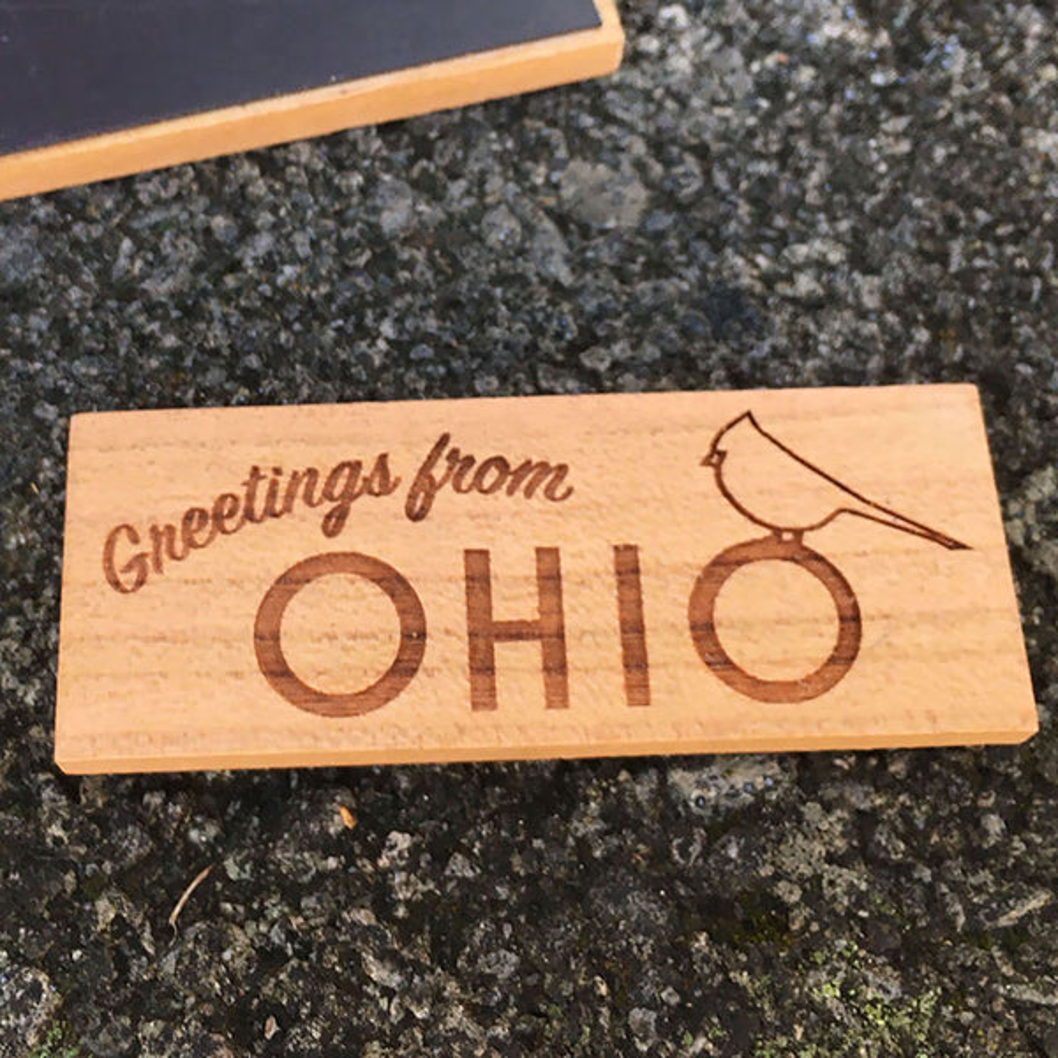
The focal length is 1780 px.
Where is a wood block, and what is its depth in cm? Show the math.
Pixel: (536, 577)
Edges: (64, 591), (1009, 570)
Apparent span = sqrt((1009 - 64)**2 + (591 - 570)**2) = 945 px
Actual span ~ 7.6 cm
Distance = focal length * actual span / apparent span = 1780 * 7.6 / 945 = 14.3 cm
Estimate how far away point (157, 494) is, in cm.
14.4
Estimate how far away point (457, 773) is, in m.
0.15
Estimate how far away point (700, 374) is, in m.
0.16
